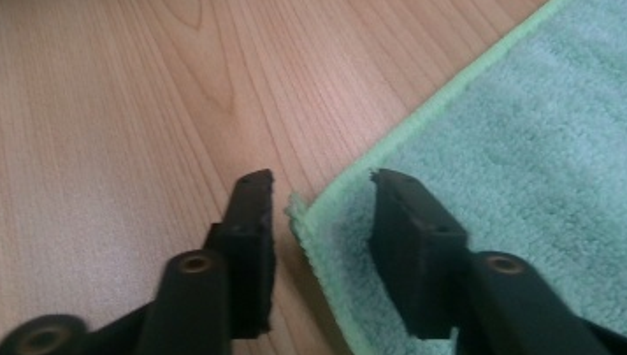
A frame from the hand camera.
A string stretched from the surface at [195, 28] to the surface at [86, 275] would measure 9.7 cm.
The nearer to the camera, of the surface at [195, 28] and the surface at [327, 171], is the surface at [327, 171].
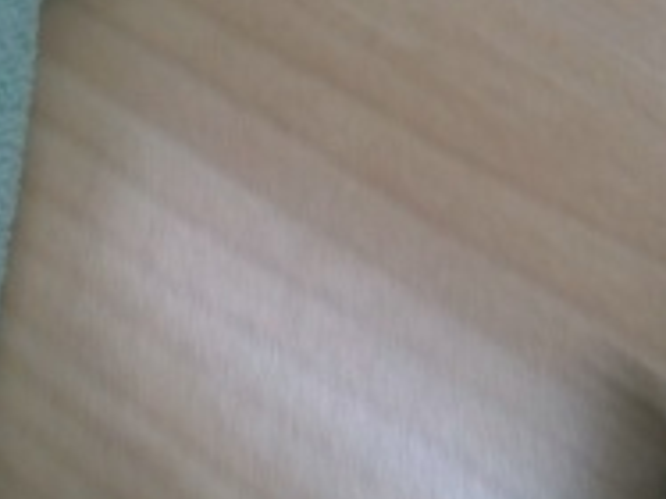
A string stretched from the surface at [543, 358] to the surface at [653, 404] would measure 1.5 cm.
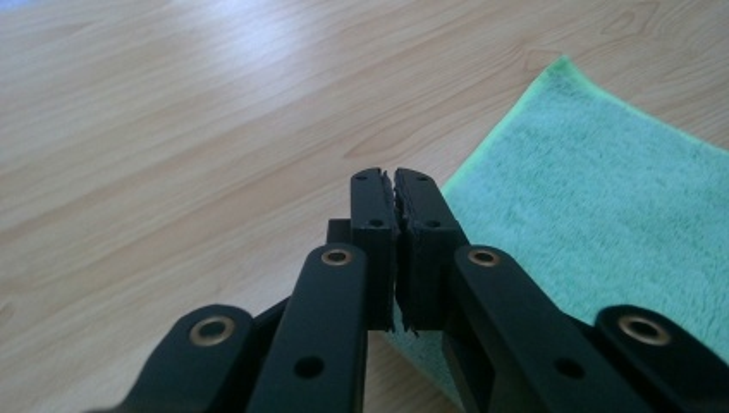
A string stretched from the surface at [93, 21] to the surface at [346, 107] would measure 17.4 cm.
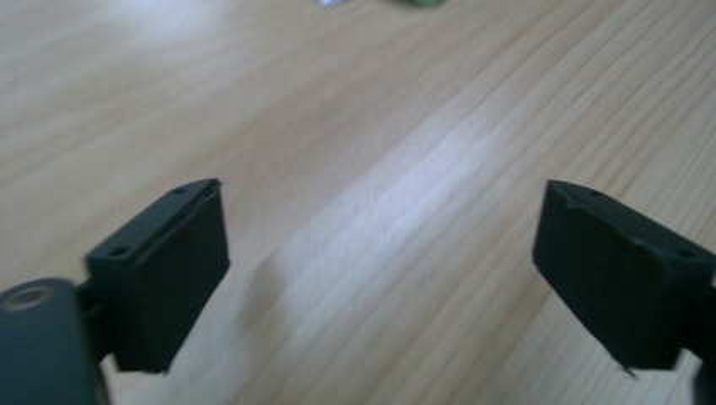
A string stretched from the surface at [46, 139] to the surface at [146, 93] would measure 4.0 cm.
